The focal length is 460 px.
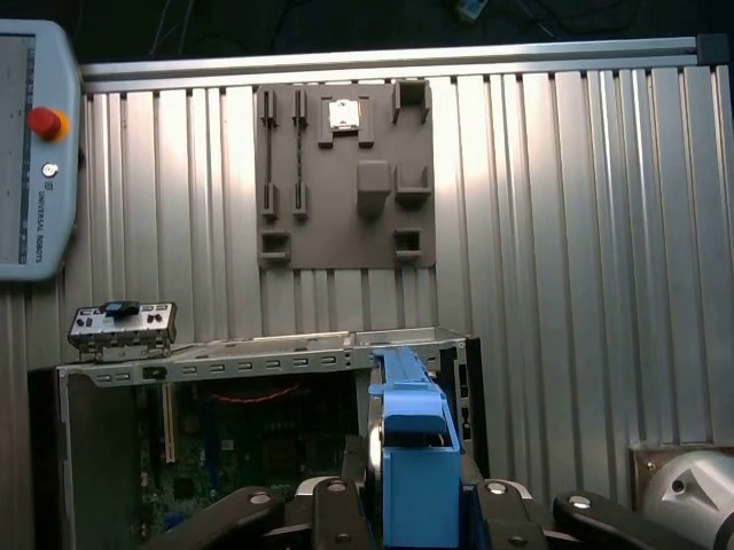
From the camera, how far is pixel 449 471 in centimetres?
12.1

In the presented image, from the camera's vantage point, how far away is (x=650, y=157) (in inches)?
21.59

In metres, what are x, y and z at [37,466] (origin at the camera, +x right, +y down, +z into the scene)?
(-0.257, 0.145, 0.350)

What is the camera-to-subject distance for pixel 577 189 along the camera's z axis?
1.787 ft

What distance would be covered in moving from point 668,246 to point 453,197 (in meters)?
0.27

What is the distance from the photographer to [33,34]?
1.648 ft

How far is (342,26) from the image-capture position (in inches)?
54.69

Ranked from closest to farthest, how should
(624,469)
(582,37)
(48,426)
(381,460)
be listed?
(381,460) → (48,426) → (624,469) → (582,37)

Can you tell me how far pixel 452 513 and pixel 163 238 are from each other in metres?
0.50

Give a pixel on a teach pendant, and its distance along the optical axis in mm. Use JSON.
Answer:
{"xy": [29, 149], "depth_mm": 502}

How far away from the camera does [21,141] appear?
1.653 feet

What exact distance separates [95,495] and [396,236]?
38.5 cm

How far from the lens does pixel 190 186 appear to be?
0.54m

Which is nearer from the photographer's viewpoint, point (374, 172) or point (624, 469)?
point (374, 172)

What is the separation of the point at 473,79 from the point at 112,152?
0.44 m

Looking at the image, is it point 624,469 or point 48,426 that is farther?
point 624,469

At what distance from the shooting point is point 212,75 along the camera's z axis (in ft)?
1.78

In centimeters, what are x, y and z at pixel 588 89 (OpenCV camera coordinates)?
(27.2, -23.4, 55.1)
